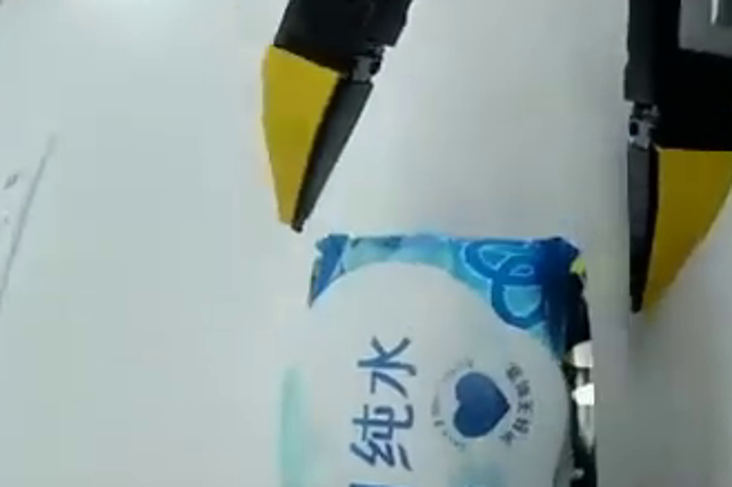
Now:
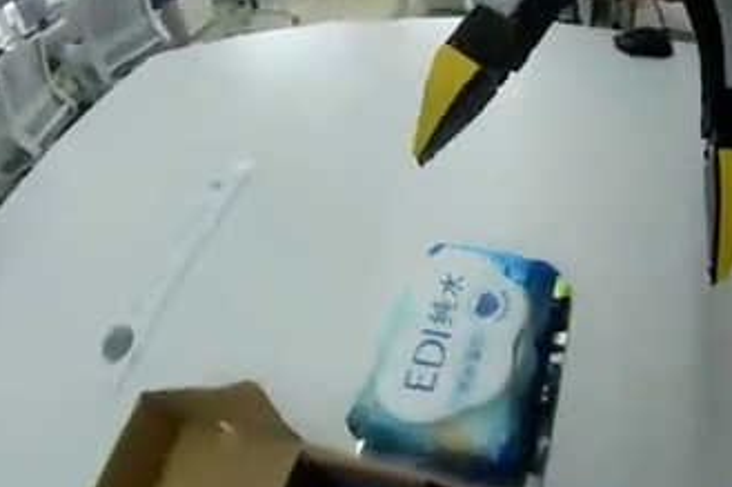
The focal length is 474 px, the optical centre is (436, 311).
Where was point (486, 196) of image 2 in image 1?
[396, 100]
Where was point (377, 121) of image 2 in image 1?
[211, 18]
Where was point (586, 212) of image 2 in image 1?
[566, 105]
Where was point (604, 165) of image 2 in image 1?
[570, 28]
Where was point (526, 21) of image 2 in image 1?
moved
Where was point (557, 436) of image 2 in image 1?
out of view
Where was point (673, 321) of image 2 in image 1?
out of view
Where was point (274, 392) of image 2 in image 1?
out of view
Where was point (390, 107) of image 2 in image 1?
out of view
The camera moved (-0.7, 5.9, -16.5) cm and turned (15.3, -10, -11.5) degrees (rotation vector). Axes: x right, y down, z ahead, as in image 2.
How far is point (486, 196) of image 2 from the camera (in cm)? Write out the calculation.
In image 1: (396, 100)
Lens distortion: too large to triangulate
Estimated depth ≈ 42.1 cm
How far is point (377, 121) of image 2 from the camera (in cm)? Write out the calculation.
In image 1: (211, 18)
Lens distortion: too large to triangulate
Estimated depth ≈ 51.4 cm
